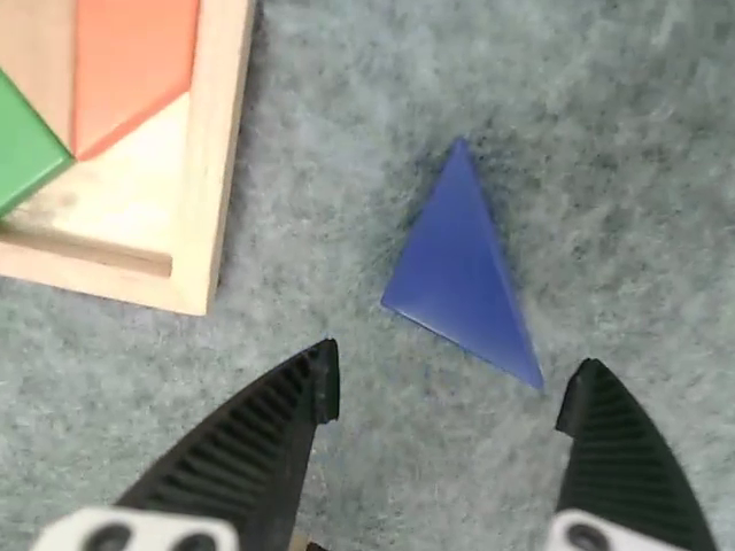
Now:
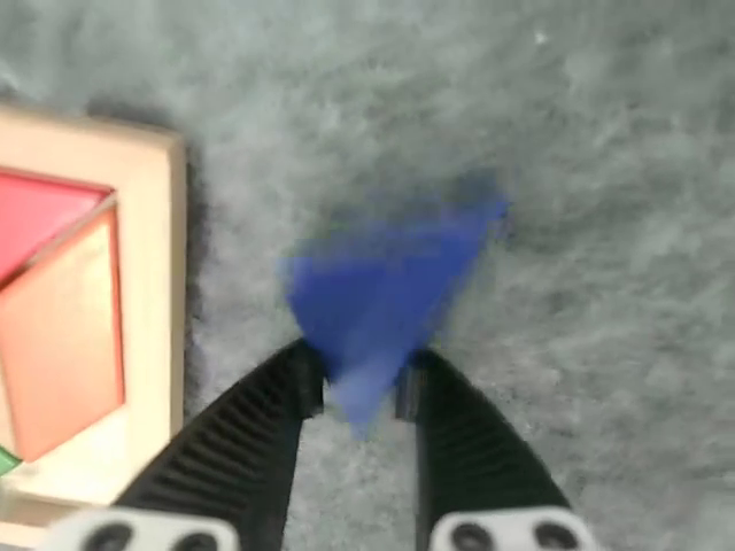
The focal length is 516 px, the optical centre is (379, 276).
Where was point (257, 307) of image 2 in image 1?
out of view
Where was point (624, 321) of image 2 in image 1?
[666, 22]
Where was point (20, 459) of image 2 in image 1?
[72, 156]
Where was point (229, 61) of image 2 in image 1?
out of view
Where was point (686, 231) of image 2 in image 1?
out of view
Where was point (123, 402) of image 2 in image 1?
[190, 87]
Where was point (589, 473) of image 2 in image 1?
[629, 212]
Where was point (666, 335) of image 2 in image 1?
[703, 40]
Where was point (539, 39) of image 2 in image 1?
out of view
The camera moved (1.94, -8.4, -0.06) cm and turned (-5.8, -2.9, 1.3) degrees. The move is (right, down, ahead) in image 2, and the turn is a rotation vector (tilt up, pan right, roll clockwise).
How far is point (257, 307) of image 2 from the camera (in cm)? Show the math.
In image 1: out of view, so can't triangulate
Estimated depth ~ 11.5 cm
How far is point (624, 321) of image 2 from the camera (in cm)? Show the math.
In image 1: (666, 22)
Lens distortion: small
Without the rotation = (666, 22) rotated by (5.8, 2.9, -1.3) degrees = (713, -64)
Parallax in y = -64 - 321 = -385 px
Pixels from centre = -64 - 276 = -340 px
Depth = (focal length * move down - pixels from centre * move ahead) / parallax = (516 * (-8.4) - (-340) * (-0.06)) / (-385) = (-4334.4 - 20.4) / (-385) = -4354.8 / (-385) = 11.3 cm
